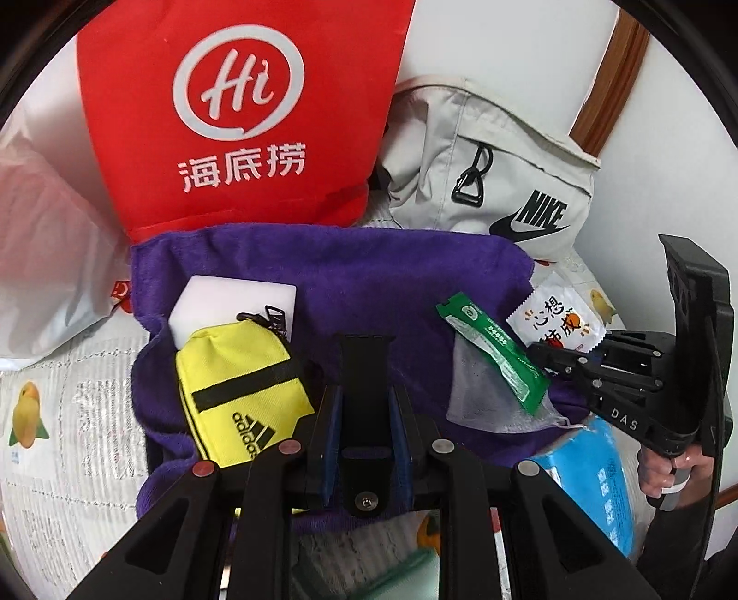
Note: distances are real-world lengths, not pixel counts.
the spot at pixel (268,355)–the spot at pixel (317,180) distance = 14.9 centimeters.
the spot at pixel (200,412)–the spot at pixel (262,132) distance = 18.0 centimeters.
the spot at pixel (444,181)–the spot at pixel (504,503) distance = 25.8 centimeters.
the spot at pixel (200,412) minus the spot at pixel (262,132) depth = -3.3 centimeters.
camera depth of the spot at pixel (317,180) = 20.8 centimeters.
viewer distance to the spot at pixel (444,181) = 23.9 centimeters.
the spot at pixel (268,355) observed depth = 13.9 centimeters.
